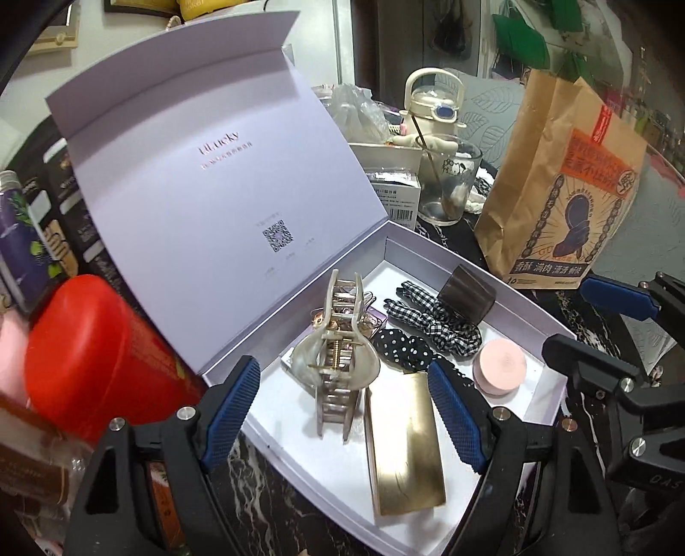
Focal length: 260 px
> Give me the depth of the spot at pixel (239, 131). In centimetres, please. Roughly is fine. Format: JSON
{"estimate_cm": 17}
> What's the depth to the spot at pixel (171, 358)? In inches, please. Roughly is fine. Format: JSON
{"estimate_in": 6}
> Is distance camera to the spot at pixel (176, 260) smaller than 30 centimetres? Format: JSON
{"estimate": true}
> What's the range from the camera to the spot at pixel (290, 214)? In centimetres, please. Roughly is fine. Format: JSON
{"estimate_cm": 20}
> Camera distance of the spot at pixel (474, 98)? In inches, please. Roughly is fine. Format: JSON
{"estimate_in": 20}
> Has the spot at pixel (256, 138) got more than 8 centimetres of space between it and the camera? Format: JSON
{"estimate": true}
